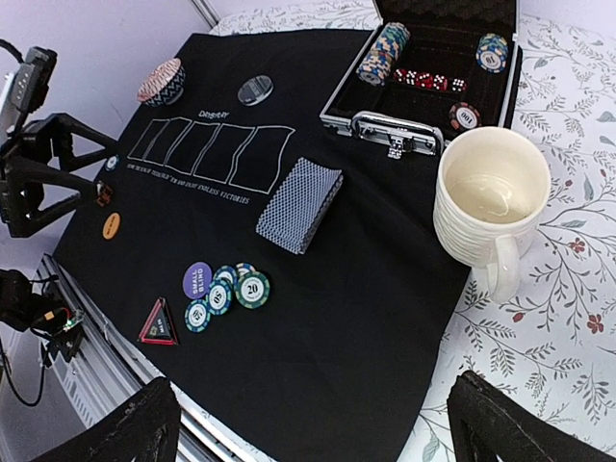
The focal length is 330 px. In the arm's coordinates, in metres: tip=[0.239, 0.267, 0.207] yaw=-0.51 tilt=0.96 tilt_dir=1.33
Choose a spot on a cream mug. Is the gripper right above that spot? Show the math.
Cream mug: pixel (493, 183)
Where the gripper would land: (395, 385)
Error right in the image ≈ 0.117 m
Error up in the image ≈ 0.163 m
Image right, in the arm's axes = (cos(yaw), sin(yaw)) = (cos(-0.51), sin(-0.51)) = (0.873, -0.488)
Image up, in the arm's axes = (-sin(yaw), cos(yaw)) = (0.488, 0.873)
Move = error right × image right + error up × image up = 0.117 × (0.873, -0.488) + 0.163 × (0.488, 0.873) = (0.182, 0.085) m
New position = tip + move = (0.239, 0.267) + (0.182, 0.085) = (0.421, 0.352) m
Distance to move = √(0.182² + 0.085²) = 0.201 m
Lined up (within 0.02 m)? 0.201 ≥ 0.02, so no
